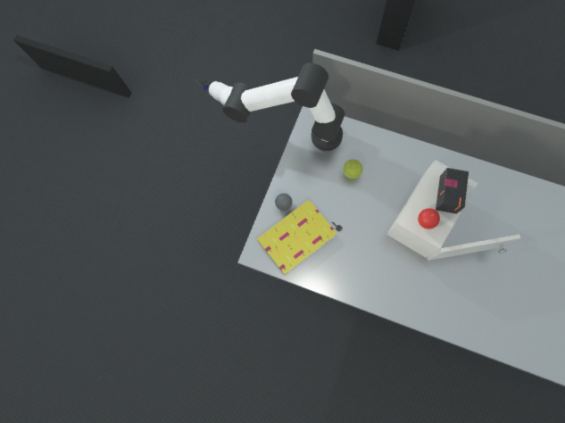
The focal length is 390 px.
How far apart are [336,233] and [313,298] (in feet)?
2.564

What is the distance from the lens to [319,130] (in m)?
1.469

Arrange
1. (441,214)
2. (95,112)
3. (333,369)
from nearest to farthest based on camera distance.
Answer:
(441,214), (333,369), (95,112)

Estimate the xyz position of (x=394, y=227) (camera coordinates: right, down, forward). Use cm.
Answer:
(39.4, 5.5, 135.8)

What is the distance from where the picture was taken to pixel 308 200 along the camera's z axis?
1.493 metres

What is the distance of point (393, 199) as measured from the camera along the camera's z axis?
1.512m

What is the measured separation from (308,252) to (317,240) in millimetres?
55

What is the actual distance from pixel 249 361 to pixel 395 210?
1.147m

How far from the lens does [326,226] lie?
1.459m

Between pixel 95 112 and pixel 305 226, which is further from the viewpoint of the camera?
pixel 95 112

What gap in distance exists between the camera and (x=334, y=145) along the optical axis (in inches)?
61.30

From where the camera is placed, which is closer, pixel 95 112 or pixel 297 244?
pixel 297 244

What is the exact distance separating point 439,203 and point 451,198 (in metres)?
0.043

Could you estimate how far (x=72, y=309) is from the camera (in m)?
2.182

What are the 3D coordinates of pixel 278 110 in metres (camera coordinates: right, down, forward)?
(-0.025, -0.628, 2.477)

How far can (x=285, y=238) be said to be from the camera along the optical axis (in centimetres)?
145.4

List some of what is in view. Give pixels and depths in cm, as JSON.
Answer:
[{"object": "book", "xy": [296, 236], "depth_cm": 145.3}, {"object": "ball", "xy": [283, 202], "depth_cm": 146.6}, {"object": "box", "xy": [452, 190], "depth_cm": 126.3}]

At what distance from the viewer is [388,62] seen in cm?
253.2
